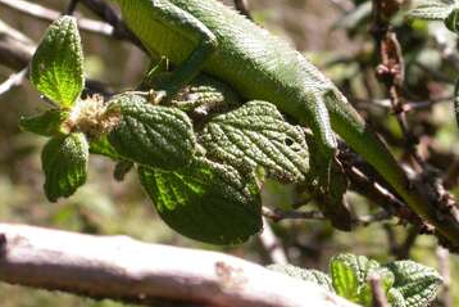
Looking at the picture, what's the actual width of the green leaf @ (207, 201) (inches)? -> I'd say 0.9 in.
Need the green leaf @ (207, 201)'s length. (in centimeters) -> That's around 3.6 cm.
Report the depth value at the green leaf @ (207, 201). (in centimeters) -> 38.0 cm, roughly.
